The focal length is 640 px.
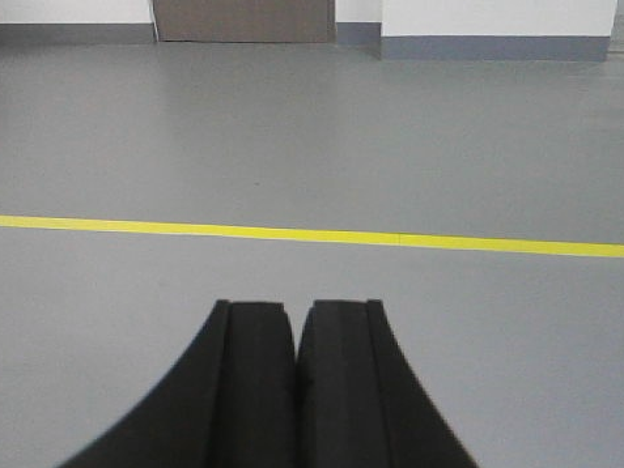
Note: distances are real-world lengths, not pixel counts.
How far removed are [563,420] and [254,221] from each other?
92.5cm

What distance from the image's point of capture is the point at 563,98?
241.7cm

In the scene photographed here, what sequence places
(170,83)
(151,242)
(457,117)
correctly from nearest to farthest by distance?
(151,242), (457,117), (170,83)

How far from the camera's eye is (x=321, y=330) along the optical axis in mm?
119

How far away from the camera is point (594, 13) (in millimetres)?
2649

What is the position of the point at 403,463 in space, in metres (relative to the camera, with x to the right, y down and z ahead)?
(0.013, 0.031, 0.093)

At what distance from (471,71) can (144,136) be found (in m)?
1.380

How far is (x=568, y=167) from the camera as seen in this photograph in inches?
77.82

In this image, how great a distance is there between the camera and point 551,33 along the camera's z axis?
271.2 cm

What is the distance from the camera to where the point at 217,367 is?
108mm

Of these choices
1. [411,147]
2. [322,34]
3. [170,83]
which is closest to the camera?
[411,147]

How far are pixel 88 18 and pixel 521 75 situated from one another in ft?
6.939

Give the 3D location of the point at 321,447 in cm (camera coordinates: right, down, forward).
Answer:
(0.1, 3.0, 9.4)

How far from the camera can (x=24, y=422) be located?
1.251m

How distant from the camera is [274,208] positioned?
1848 mm

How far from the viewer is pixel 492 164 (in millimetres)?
2012

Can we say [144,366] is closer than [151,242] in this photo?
Yes

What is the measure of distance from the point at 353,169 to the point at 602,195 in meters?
0.714

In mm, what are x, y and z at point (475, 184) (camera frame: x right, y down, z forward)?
(482, -146, 1915)

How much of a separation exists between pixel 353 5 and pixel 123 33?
118.1 cm

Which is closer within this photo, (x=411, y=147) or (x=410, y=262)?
(x=410, y=262)

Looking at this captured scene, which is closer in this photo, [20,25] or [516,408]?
[516,408]

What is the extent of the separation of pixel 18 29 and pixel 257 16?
1265 millimetres
